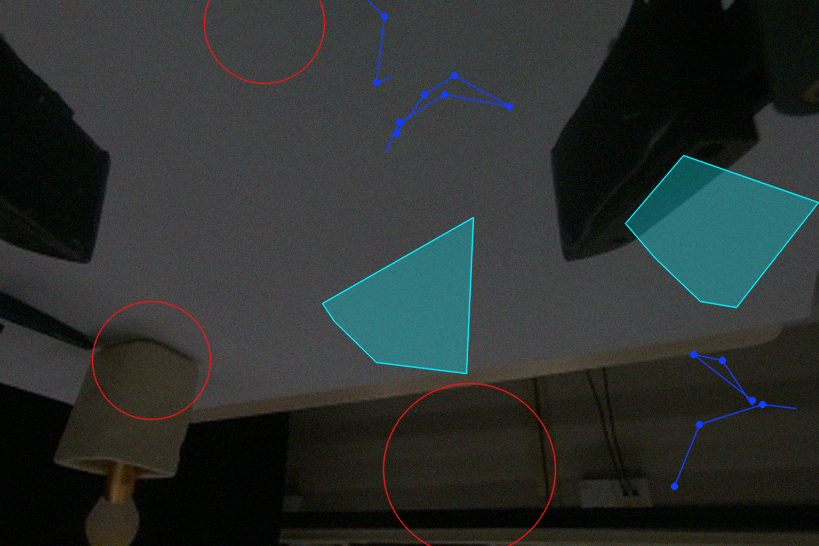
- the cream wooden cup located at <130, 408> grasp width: 9.9 cm.
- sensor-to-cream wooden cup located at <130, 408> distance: 42.2 cm.
